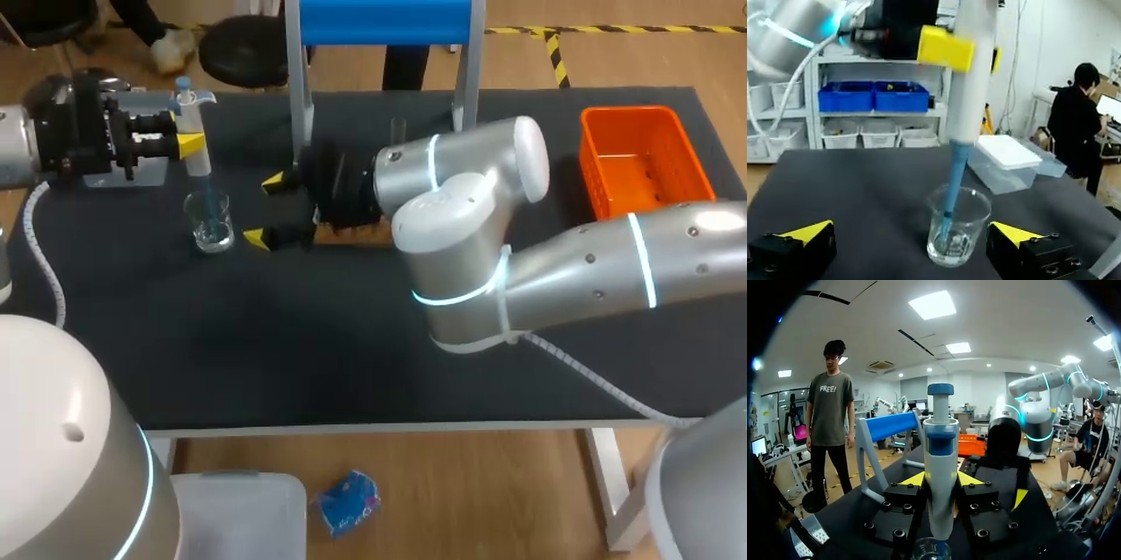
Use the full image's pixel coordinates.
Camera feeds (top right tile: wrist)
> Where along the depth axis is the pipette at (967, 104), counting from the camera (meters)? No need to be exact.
0.16
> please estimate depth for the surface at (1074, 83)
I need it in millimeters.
1358
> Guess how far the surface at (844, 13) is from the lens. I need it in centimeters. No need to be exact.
29
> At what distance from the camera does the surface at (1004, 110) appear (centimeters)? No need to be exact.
250
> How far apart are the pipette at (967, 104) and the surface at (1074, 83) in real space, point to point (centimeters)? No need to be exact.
165
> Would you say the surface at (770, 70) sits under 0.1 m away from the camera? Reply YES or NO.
NO
